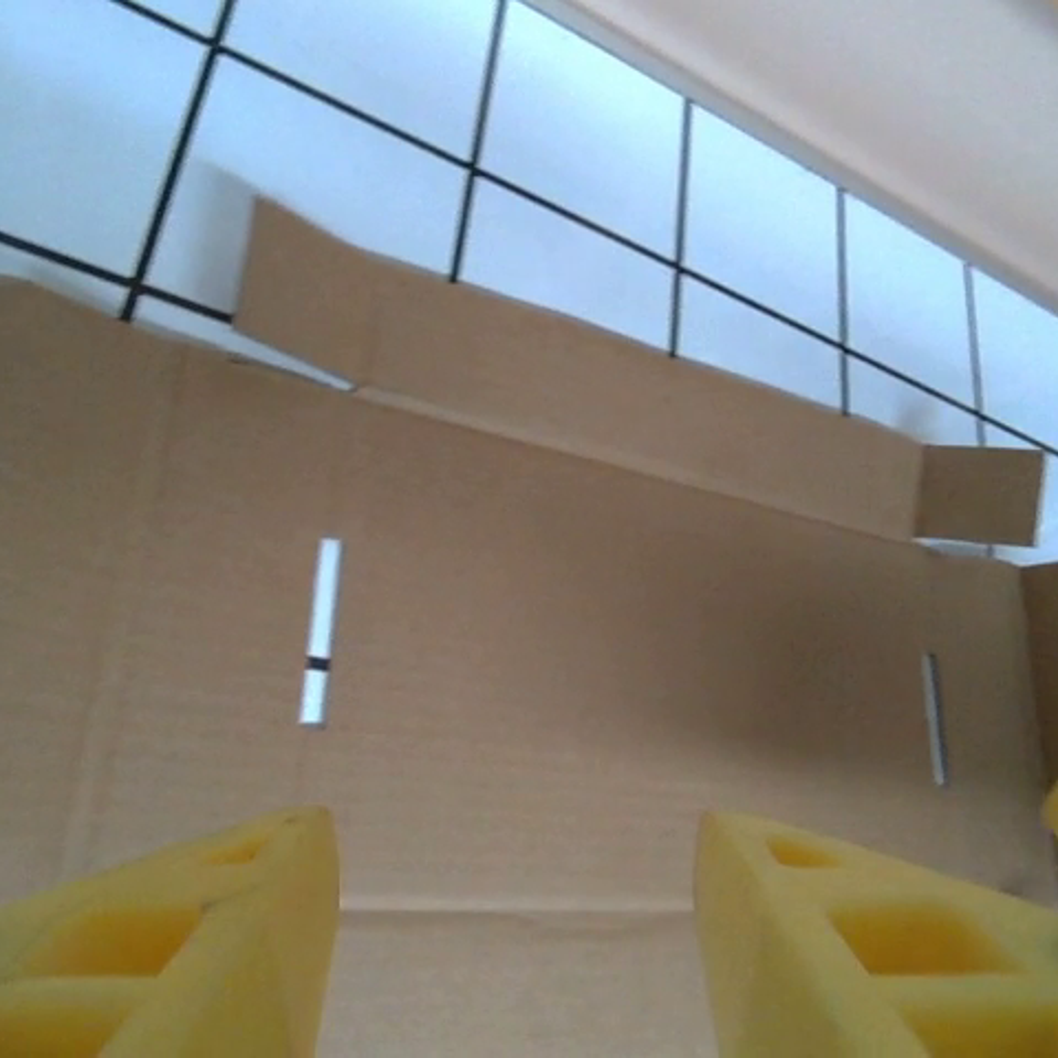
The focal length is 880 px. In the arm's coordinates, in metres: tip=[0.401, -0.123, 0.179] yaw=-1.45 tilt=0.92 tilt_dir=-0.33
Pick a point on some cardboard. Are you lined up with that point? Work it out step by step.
Cardboard: at (574, 596)
Spot straight below the gripper: (202, 842)
Error right in the image ≈ 0.118 m
Error up in the image ≈ 0.082 m
Image right, in the arm's axes = (cos(yaw), sin(yaw)) = (cos(-1.45), sin(-1.45)) = (0.121, -0.993)
Image up, in the arm's axes = (-sin(yaw), cos(yaw)) = (0.993, 0.121)
Move = error right × image right + error up × image up = 0.118 × (0.121, -0.993) + 0.082 × (0.993, 0.121) = (0.096, -0.107) m
Target = tip + move = (0.401, -0.123) + (0.096, -0.107) = (0.497, -0.230) m
Distance to move = √(0.096² + (-0.107)²) = 0.144 m
Lined up (within 0.02 m)? 0.144 ≥ 0.02, so no
